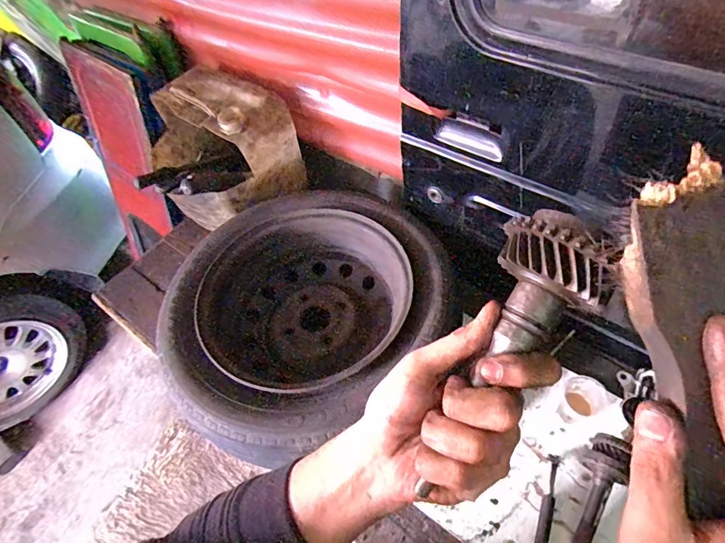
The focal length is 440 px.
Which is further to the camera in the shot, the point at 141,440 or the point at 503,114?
the point at 141,440

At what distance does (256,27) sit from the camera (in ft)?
2.878

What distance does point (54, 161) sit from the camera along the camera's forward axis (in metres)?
1.487

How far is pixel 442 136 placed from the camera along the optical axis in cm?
71.0

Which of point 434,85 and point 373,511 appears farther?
point 434,85

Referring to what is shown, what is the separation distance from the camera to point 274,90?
952mm

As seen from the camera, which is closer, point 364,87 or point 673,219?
point 673,219

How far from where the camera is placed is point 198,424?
0.673 metres

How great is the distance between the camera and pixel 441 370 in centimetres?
25.0

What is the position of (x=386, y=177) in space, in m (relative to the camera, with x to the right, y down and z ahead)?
(0.058, -0.221, 1.053)

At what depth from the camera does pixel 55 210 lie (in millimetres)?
1575

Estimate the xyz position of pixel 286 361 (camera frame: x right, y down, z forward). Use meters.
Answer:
(-0.143, 0.171, 0.838)

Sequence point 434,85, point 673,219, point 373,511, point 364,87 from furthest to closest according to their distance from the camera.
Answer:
point 364,87 → point 434,85 → point 373,511 → point 673,219

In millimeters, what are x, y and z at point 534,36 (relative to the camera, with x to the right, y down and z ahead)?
(212, -289, 546)

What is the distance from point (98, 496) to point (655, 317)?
68.00 inches

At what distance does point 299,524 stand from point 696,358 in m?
0.256

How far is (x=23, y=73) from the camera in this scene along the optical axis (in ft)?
7.369

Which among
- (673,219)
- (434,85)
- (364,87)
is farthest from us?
(364,87)

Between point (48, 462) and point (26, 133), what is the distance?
3.734 feet

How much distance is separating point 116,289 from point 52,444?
966mm

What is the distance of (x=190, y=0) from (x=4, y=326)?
120.7 centimetres

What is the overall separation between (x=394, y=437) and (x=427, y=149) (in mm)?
582

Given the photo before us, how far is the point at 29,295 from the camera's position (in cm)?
150.8
